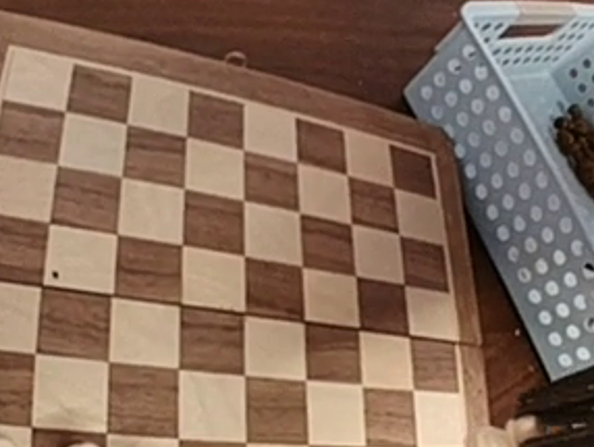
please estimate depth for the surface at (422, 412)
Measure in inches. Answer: 13.3 inches
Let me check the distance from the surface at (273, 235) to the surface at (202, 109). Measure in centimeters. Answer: 7.6 centimeters
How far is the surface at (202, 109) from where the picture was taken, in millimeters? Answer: 356 millimeters
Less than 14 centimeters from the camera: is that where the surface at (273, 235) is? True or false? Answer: false
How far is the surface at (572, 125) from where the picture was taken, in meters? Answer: 0.541 meters
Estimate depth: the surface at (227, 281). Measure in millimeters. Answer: 318 millimeters
